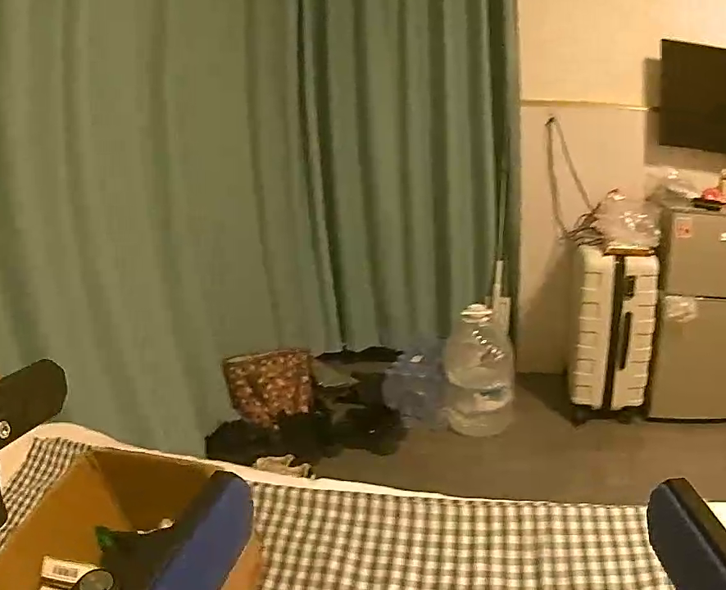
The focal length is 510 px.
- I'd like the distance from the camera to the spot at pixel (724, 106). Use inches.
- 55.1 inches
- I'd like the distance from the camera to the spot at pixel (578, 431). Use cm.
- 159.6 centimetres
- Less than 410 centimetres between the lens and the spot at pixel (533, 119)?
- yes
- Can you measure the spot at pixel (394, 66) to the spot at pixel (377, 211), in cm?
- 61.2 centimetres
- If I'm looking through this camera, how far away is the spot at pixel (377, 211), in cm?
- 210.9 centimetres
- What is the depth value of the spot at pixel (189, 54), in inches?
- 53.6 inches
